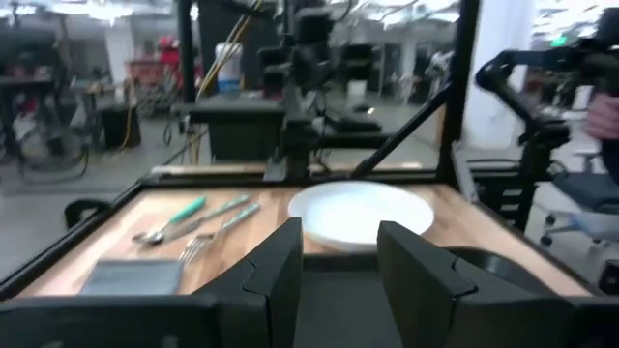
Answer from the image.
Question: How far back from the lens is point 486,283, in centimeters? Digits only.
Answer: 6.2

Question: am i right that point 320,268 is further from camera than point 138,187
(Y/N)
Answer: N

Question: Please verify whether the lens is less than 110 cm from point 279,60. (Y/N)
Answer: Y

